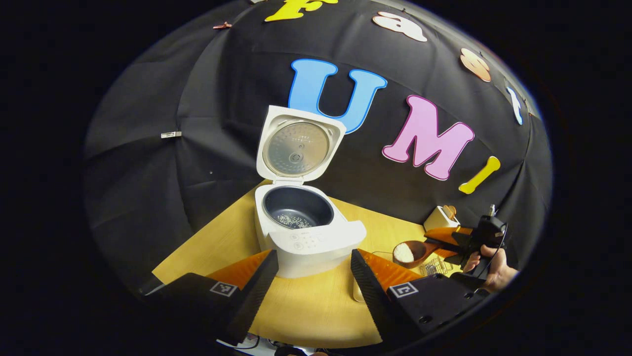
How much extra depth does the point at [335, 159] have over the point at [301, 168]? around 12.6 centimetres
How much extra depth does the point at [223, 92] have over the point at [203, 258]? around 22.2 centimetres
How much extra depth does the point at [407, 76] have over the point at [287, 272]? around 5.6 centimetres
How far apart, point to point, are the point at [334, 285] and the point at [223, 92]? around 92.9 centimetres
